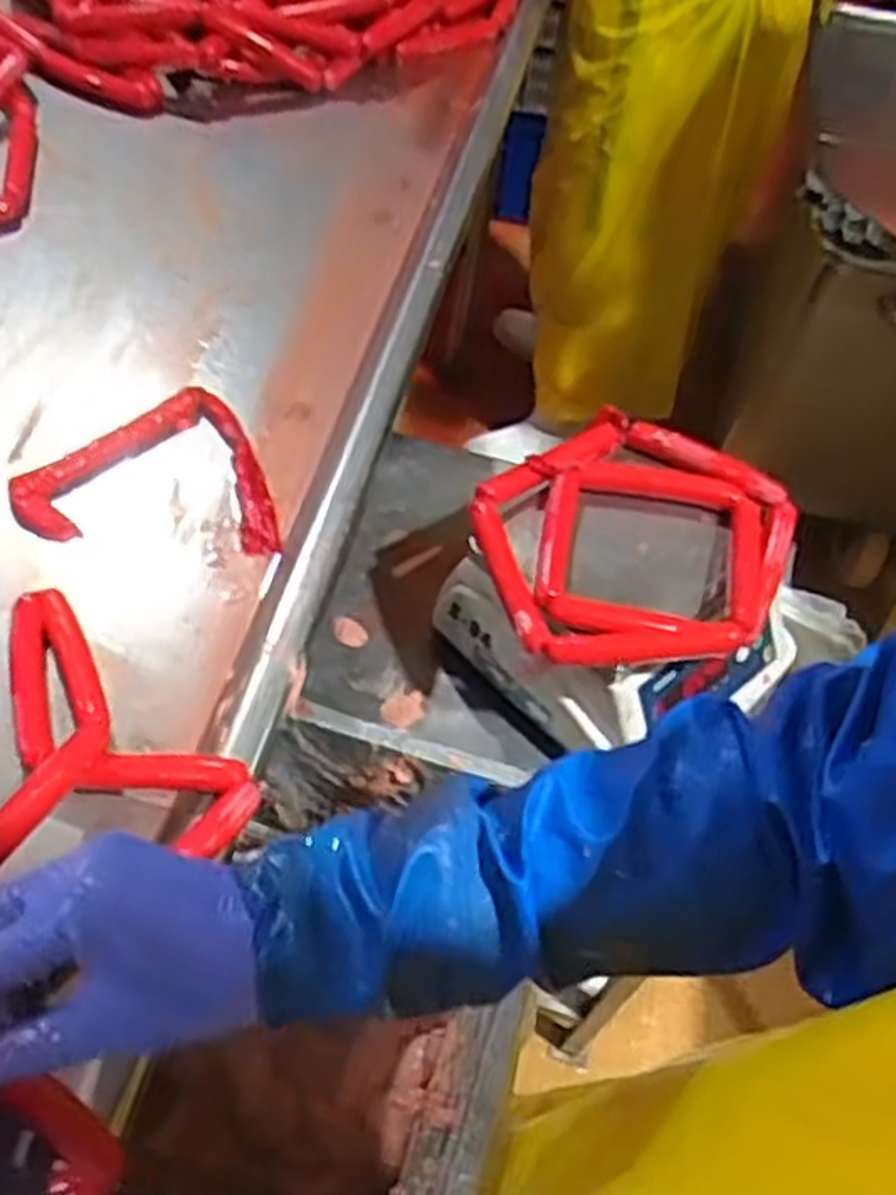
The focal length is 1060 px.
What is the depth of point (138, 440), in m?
0.856
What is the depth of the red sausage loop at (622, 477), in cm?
86.2
